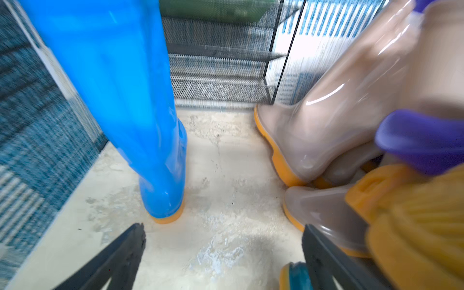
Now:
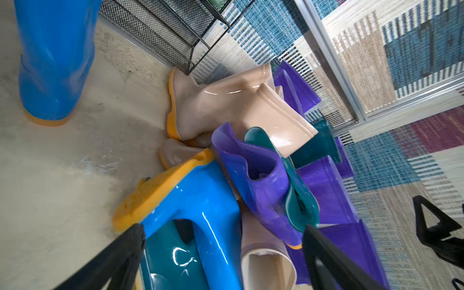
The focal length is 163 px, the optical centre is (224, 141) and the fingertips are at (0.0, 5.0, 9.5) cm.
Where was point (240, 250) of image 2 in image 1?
out of view
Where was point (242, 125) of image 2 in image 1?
[426, 103]
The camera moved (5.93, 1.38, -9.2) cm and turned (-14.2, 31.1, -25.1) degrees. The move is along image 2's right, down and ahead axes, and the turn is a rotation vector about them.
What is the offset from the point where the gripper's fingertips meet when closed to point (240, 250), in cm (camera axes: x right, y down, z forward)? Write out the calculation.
In image 1: out of view, so can't triangulate
Depth ~ 29.8 cm
Right of the camera ~ 3.0 cm
Down from the camera ~ 18.9 cm
Offset = (right, down, depth) - fingertips = (3.0, 18.9, 29.8) - (0.0, 5.0, 9.5) = (3.0, 13.9, 20.3) cm
Is that point where the fingertips would close? no
